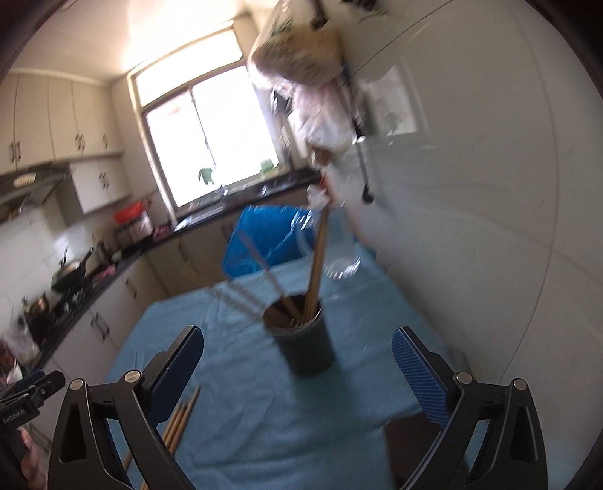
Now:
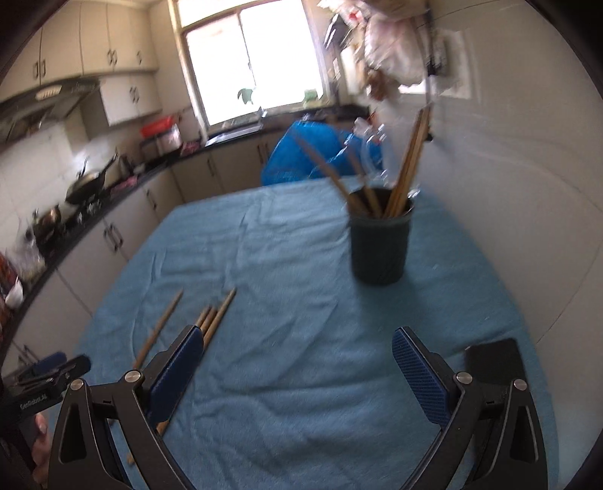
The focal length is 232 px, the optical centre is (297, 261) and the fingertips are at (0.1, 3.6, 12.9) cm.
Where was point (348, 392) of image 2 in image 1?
[283, 465]
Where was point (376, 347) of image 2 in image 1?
[305, 429]
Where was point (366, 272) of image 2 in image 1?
[297, 367]
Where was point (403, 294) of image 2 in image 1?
[332, 380]
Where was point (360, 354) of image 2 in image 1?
[292, 435]
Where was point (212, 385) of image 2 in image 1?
[188, 462]
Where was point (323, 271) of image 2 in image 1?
[266, 366]
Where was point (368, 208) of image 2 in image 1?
[288, 315]
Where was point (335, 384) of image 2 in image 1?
[274, 459]
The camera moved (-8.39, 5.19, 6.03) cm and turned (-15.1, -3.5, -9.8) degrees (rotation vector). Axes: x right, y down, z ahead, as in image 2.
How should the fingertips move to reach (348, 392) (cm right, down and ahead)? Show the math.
Same point in image 1: (283, 465)
Lens distortion: too large to triangulate
Depth: about 18.4 cm
Right of the camera: about 4.6 cm
Down from the camera: about 12.0 cm
Offset = (right, down, depth) - fingertips = (4.6, 12.0, 18.4) - (0.1, 3.6, 12.9) = (4.5, 8.4, 5.5) cm
Between the fingers? no
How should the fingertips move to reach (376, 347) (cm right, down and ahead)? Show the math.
Same point in image 1: (305, 429)
Lens distortion: too large to triangulate
Depth: about 21.3 cm
Right of the camera: about 8.0 cm
Down from the camera: about 8.7 cm
Offset = (right, down, depth) - fingertips = (8.0, 8.7, 21.3) - (0.1, 3.6, 12.9) = (7.9, 5.1, 8.4) cm
Between the fingers? no
